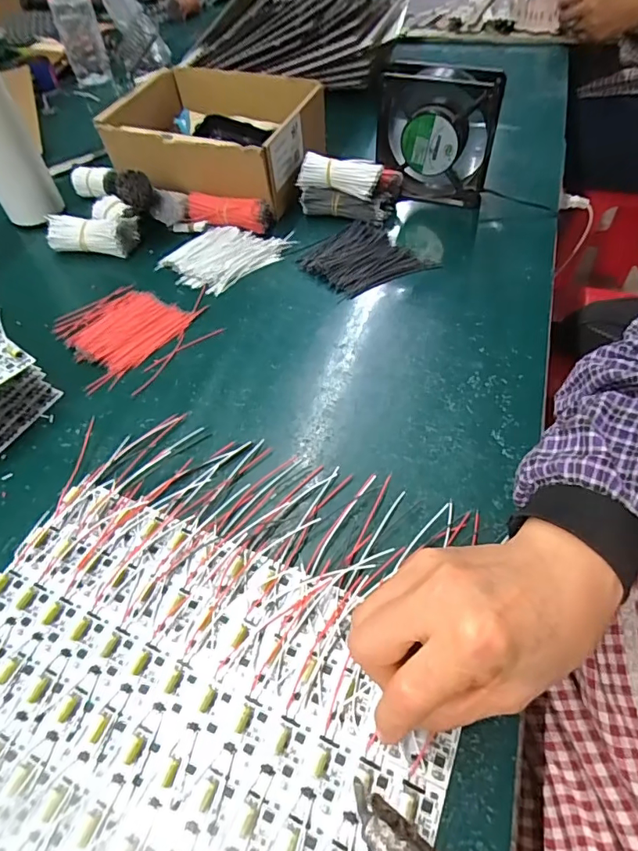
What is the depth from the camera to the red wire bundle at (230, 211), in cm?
54.6
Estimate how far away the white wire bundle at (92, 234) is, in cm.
53.8
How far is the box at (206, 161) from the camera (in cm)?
60.6
